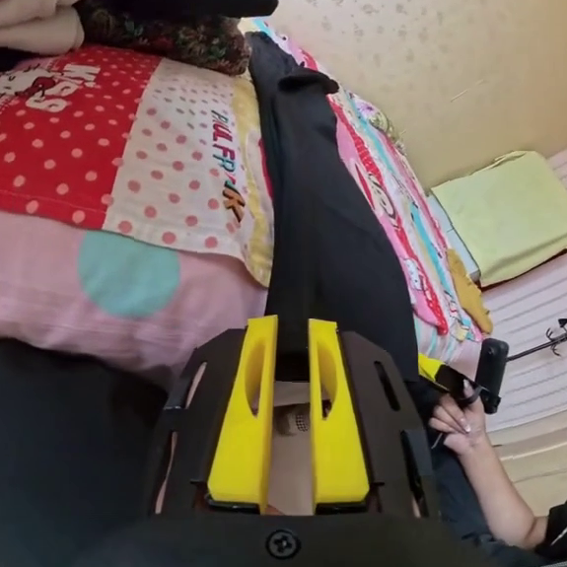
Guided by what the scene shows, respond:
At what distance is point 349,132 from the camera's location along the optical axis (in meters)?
0.90

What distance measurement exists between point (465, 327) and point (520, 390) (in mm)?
2301

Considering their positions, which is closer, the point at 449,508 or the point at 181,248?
the point at 181,248

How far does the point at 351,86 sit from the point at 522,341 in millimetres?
2678

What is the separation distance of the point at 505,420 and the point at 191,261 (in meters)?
3.22

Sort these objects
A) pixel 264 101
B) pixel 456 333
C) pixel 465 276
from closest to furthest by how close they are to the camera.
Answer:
1. pixel 264 101
2. pixel 456 333
3. pixel 465 276

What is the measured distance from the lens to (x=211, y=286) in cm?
20.0

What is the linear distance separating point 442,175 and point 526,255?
1.09 m

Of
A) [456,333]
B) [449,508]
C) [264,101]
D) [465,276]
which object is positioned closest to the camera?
[449,508]

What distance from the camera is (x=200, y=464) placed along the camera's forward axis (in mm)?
60

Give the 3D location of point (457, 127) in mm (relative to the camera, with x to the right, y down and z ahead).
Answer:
(1414, -1367, 1891)

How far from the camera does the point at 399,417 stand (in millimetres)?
72

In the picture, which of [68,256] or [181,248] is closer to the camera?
[68,256]

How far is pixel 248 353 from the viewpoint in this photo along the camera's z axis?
3.85 inches

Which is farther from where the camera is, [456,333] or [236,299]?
[456,333]

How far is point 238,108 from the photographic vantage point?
362 mm

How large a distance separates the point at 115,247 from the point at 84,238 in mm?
21

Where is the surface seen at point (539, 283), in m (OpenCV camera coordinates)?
(2.529, -0.113, 2.048)

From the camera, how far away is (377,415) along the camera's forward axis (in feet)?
0.24

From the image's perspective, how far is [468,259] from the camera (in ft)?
7.07

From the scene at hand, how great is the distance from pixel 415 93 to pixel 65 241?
2.30 metres

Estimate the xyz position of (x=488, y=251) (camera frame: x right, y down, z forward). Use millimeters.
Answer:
(1791, -343, 2057)

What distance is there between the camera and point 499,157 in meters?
2.14
